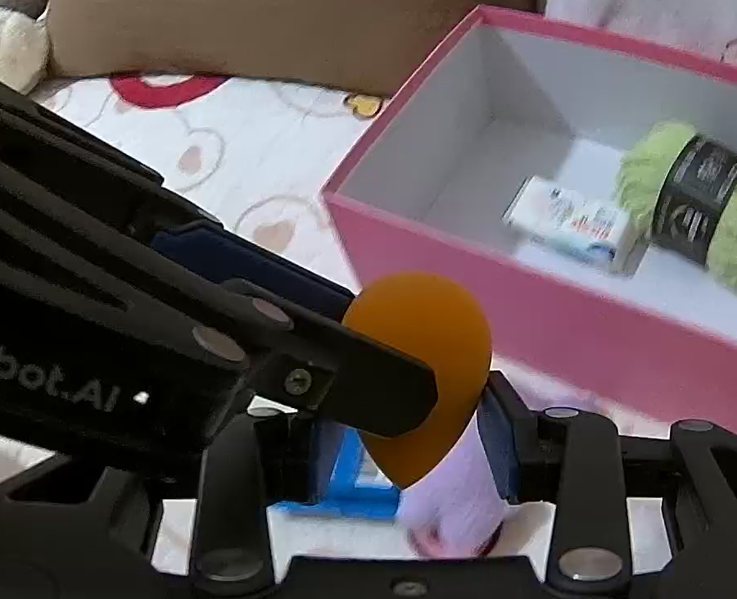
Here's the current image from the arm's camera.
For this image, determine the depth of pixel (225, 454). Report lengths in inches. Digits only.
3.4
In this picture, how far from the camera is pixel (284, 229)? Report lengths in inches. Digits only.
18.2
How much distance separates the camera from pixel (541, 308)? Report lengths in inches. Digits only.
11.4
What's the front-to-back distance from pixel (719, 460) to pixel (507, 92), relative to the camera? Report lengths in inches. Digits only.
14.3
If I drew a straight line from pixel (507, 92) to pixel (223, 129), how long would it be? Report lengths in inches. Digits only.
10.3
So how far away from us is pixel (339, 2) in this picture? Report lengths in inches. Digits only.
17.7
Guess how far pixel (223, 129) is from the lens. Report lengths in inches. Digits only.
21.4
what's the real distance pixel (339, 2) to pixel (225, 454)
Report lengths in inches. Digits only.
17.5
